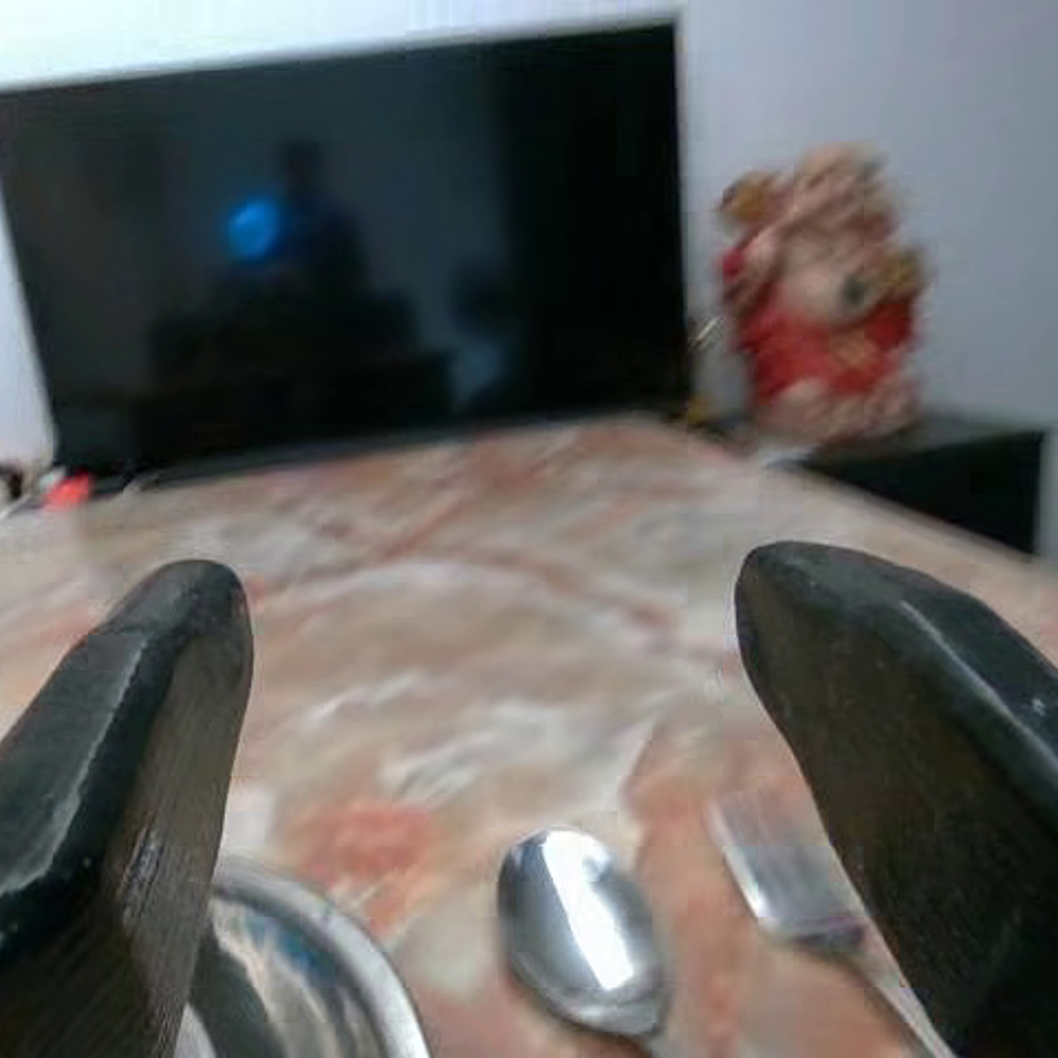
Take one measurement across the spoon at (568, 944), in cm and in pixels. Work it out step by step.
True size ≈ 4.0 cm
Edges: (507, 960), (654, 923)
Apparent size = √((654 - 507)² + (960 - 923)²) = 152 px
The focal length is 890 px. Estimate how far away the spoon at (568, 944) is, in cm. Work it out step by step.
Distance from the camera = focal length · true size / apparent size = 890 · 4.0 / 152 = 23.4 cm
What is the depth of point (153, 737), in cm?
6.7
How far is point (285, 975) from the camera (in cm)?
19.5
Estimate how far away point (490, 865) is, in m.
0.284
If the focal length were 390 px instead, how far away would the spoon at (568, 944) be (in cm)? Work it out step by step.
Distance from the camera = focal length · true size / apparent size = 390 · 4.0 / 152 = 10.3 cm
